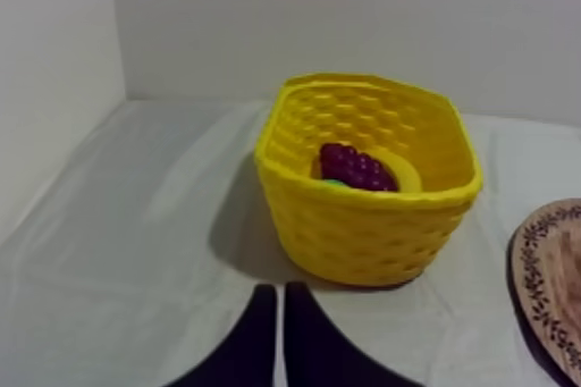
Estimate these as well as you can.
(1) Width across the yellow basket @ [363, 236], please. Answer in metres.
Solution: I'd say 0.168 metres.
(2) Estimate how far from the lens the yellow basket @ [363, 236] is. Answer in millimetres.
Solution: 314 millimetres, roughly.
